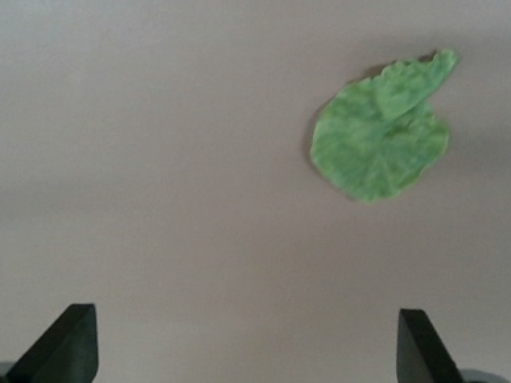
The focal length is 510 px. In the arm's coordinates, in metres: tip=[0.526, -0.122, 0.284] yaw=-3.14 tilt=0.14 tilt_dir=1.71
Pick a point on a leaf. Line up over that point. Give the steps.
Leaf: at (382, 128)
Where the gripper would land: (261, 139)
Offset right in the image ≈ 0.102 m
Offset up in the image ≈ 0.009 m
Image right, in the arm's axes = (cos(yaw), sin(yaw)) = (cos(-3.14), sin(-3.14)) = (-1.000, -0.002)
Image up, in the arm's axes = (-sin(yaw), cos(yaw)) = (0.002, -1.000)
Move = offset right · image right + offset up · image up = 0.102 · (-1.000, -0.002) + 0.009 · (0.002, -1.000) = (-0.102, -0.009) m
New position = tip + move = (0.526, -0.122) + (-0.102, -0.009) = (0.424, -0.131) m
Length of the move = √((-0.102)² + (-0.009)²) = 0.102 m
Already lined up (within 0.02 m)? 0.102 ≥ 0.02, so no
